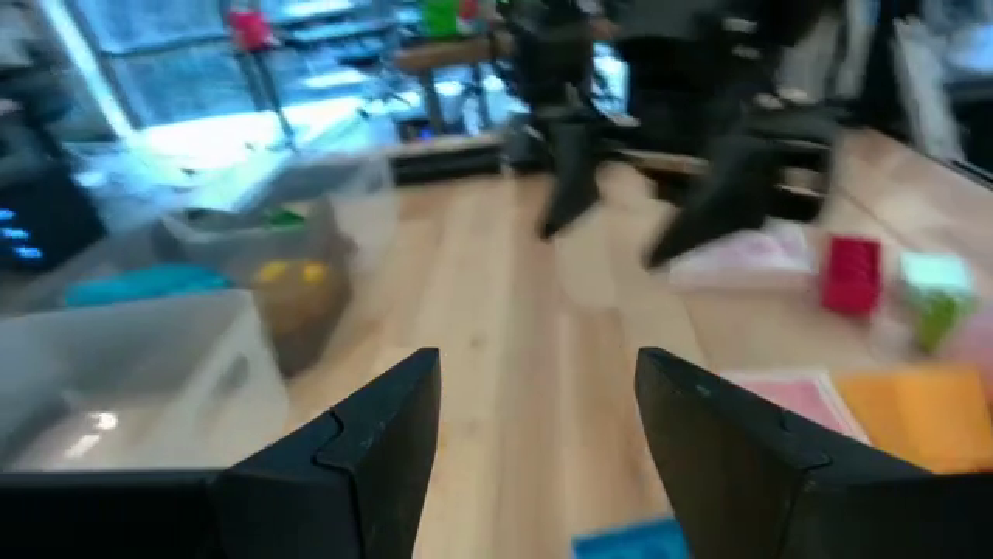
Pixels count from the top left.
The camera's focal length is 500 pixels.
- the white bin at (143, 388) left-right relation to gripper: left
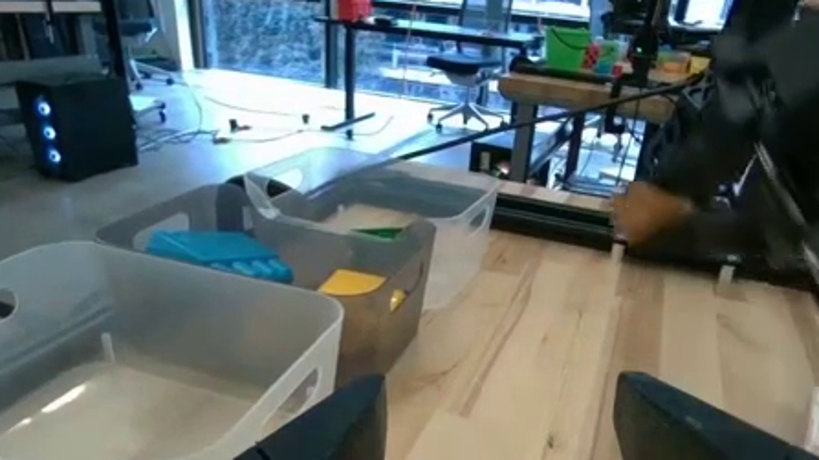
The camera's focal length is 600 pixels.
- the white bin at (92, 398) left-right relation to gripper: left
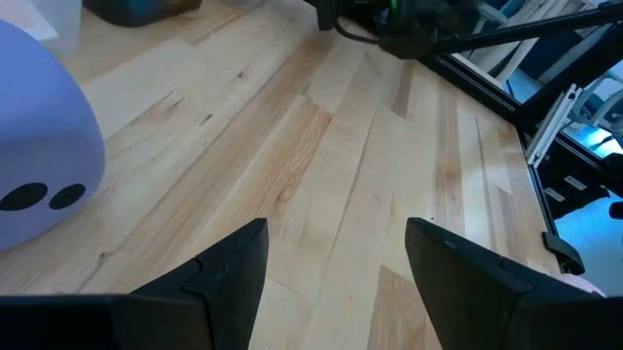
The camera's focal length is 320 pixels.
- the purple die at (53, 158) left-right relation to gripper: left
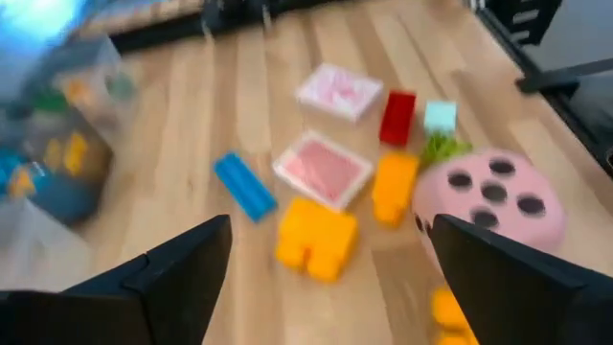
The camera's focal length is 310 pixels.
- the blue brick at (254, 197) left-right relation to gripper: left
